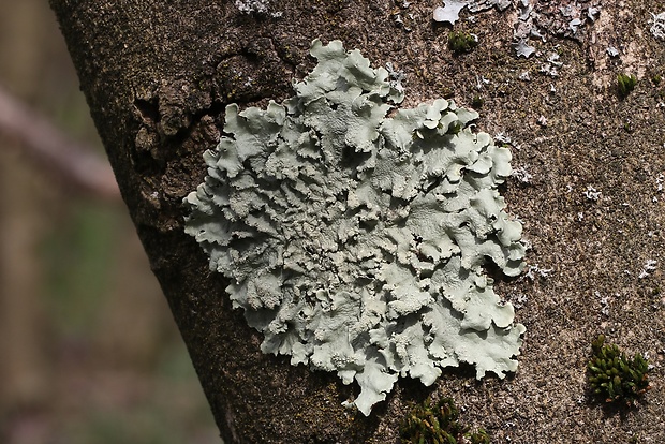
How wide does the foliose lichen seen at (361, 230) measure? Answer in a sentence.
In reality, the foliose lichen seen at (361, 230) is 2.6 in wide.
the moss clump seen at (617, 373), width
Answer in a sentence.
The width of the moss clump seen at (617, 373) is 0.6 in.
